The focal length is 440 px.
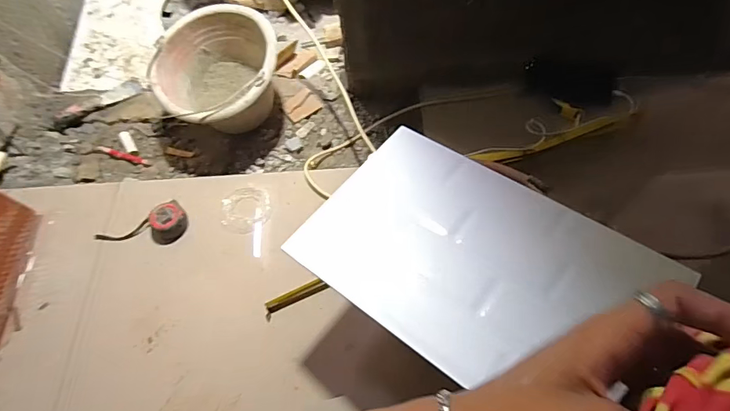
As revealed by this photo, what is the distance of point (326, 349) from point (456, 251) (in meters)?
0.28

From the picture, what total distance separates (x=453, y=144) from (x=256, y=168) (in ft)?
1.36

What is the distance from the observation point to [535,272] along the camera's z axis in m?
0.48

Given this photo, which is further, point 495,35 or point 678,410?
point 495,35

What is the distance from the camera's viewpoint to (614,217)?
1288 mm

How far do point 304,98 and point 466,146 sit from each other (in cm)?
36.7

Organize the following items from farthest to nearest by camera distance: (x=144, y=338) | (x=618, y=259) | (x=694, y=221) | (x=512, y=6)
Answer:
(x=694, y=221) → (x=512, y=6) → (x=144, y=338) → (x=618, y=259)

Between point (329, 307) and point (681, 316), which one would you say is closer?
point (681, 316)

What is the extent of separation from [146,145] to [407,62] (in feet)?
1.91

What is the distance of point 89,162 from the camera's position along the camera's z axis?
36.51 inches

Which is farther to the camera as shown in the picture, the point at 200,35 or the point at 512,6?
the point at 200,35

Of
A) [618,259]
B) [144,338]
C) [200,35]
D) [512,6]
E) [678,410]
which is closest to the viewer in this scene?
[678,410]

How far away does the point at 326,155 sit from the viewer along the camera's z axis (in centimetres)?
88.6

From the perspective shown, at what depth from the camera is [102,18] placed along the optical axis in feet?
3.81

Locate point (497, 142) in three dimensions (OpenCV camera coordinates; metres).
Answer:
(0.283, -0.133, 0.932)

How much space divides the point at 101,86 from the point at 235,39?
412 mm

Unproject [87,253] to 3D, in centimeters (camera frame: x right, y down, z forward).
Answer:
(-48.3, 8.4, 76.3)

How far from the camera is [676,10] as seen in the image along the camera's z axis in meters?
0.79

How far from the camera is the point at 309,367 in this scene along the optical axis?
0.66m

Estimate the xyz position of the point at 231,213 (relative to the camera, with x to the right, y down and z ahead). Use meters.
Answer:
(-0.240, 0.014, 0.788)

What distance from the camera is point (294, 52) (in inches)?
44.03

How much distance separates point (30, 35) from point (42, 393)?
807 mm

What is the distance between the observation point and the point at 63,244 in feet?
2.56
